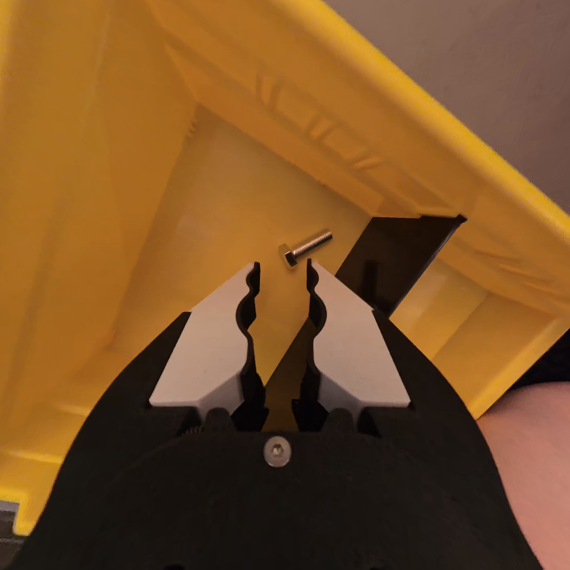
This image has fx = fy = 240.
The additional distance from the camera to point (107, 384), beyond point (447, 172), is 86 millimetres.
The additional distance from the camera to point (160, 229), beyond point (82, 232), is 60 millimetres.
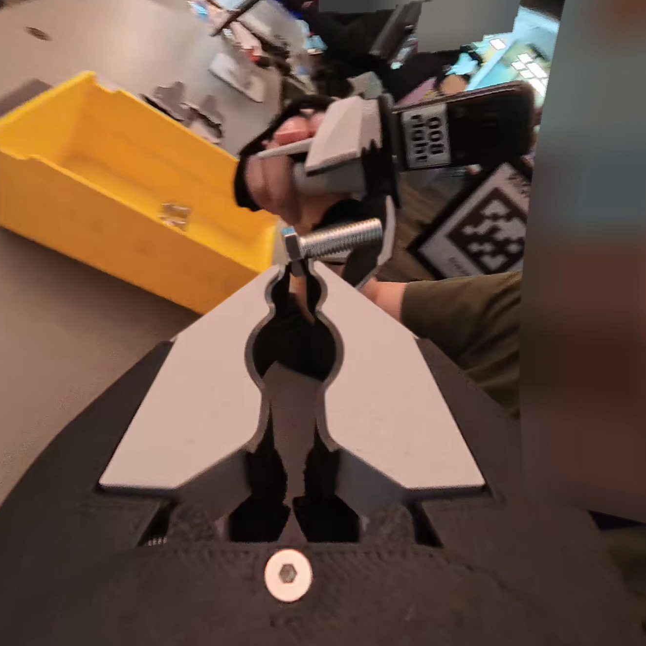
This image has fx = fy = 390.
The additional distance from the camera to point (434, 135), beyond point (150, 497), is 198 millimetres.
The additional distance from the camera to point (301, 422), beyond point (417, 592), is 404 millimetres.
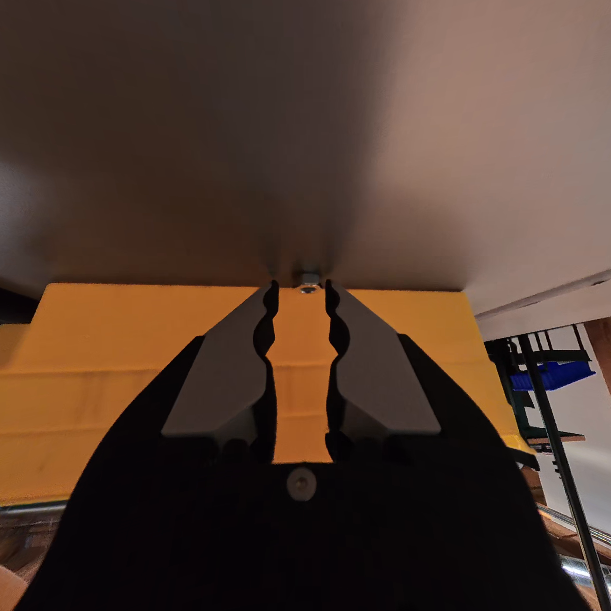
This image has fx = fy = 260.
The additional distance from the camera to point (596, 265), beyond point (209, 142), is 86 millimetres.
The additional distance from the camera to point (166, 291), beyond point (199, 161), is 80 millimetres.
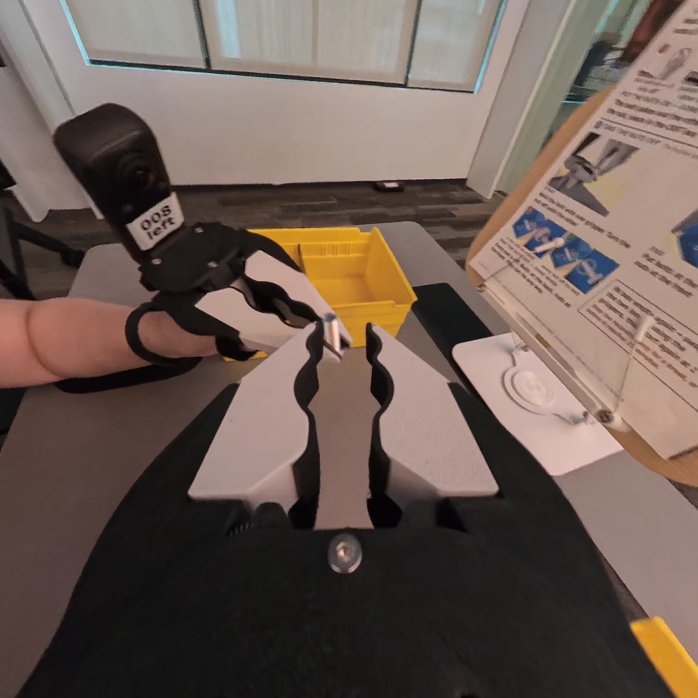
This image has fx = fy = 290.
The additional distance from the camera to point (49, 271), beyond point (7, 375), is 1306 millimetres.
